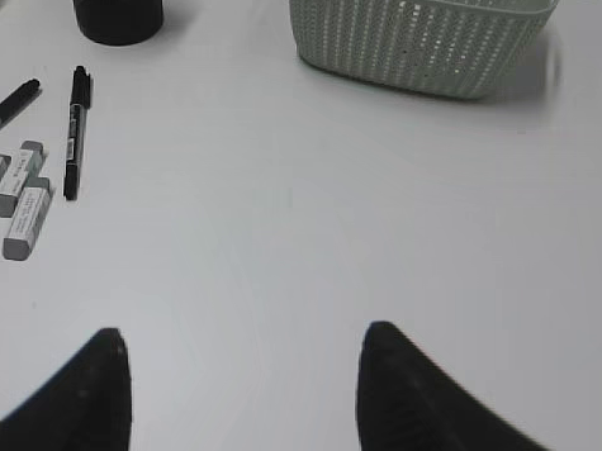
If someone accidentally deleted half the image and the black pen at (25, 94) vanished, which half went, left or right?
left

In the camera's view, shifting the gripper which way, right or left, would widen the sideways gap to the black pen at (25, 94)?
right

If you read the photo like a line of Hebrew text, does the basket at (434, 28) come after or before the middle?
before

